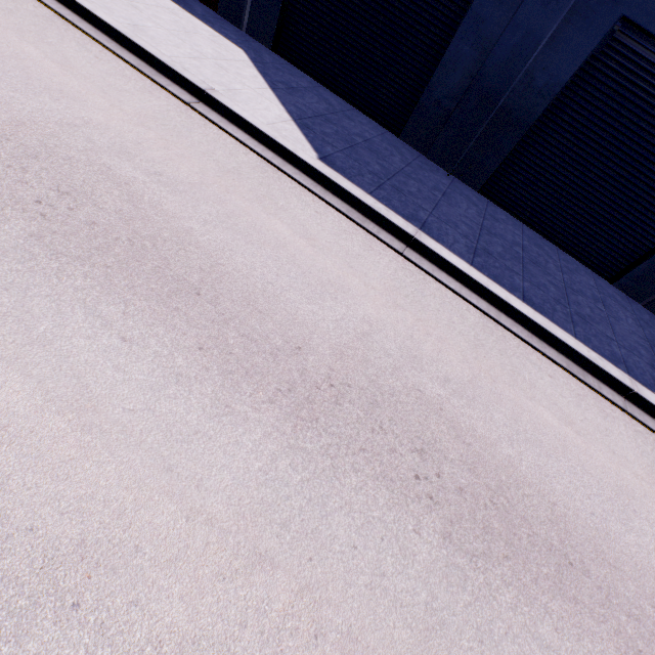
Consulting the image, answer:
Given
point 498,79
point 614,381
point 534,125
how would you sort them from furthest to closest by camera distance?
1. point 534,125
2. point 498,79
3. point 614,381

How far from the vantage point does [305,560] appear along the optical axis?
8.33ft

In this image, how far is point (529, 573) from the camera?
3.25 metres

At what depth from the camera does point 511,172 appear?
9.87 m

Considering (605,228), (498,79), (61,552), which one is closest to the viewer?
(61,552)

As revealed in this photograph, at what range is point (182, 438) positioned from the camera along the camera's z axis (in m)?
2.71

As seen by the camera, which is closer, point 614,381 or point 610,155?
point 614,381

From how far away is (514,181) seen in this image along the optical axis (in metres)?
9.96

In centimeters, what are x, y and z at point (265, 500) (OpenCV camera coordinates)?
(-51, 142, 268)

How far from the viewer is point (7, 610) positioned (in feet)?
5.96

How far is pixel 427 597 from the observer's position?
108 inches

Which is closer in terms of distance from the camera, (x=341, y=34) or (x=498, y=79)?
(x=498, y=79)

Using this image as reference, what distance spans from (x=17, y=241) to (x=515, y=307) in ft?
23.7

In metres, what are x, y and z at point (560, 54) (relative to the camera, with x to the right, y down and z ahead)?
(5.62, -6.58, 7.90)

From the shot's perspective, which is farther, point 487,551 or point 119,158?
point 119,158

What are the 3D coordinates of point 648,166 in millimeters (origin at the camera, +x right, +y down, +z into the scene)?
(8381, -4211, 8555)

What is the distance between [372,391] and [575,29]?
999 centimetres

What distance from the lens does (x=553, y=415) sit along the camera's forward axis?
505 centimetres

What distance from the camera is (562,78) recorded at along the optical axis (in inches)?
319

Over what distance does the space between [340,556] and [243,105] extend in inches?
309

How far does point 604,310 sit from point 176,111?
10.6m

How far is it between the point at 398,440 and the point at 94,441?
2.79 meters

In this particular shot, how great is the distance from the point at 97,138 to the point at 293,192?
9.67 feet
